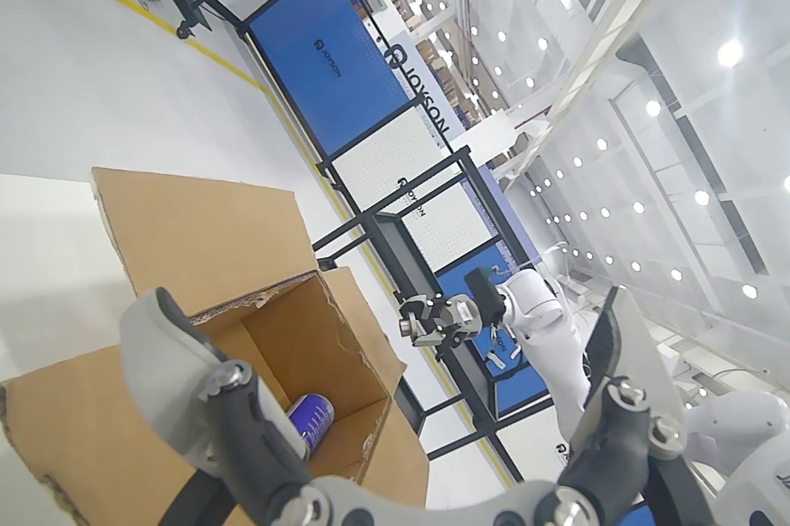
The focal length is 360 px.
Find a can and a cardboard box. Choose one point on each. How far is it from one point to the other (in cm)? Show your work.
Can: pixel (311, 415), depth ~ 50.0 cm
Cardboard box: pixel (232, 251), depth ~ 34.9 cm
Difference in the image plane ~ 22.3 cm
Depth difference = 50.0 - 34.9 = 15.1 cm
Total distance = sqrt(difference in the image plane**2 + depth difference**2) = sqrt(22.3**2 + 15.1**2) = 26.9 cm
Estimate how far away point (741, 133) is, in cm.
414.3
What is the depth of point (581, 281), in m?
6.582
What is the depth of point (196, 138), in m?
1.760
